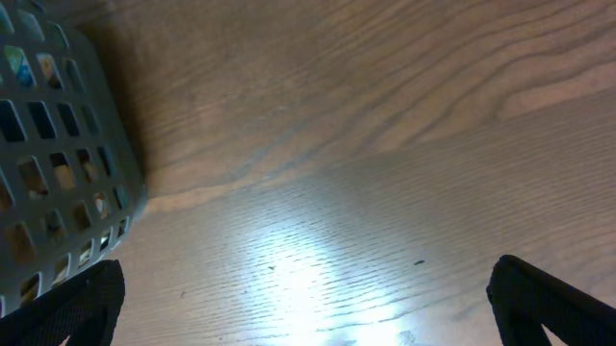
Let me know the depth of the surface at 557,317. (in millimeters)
Around 66 mm.

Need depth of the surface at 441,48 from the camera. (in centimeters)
Around 25.2 cm.

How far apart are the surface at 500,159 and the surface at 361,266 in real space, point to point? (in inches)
Around 6.2 in.

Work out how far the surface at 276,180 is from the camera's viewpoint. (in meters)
Around 0.295 m.

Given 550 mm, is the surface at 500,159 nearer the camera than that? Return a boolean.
True

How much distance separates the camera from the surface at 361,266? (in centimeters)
Around 30.2 cm.

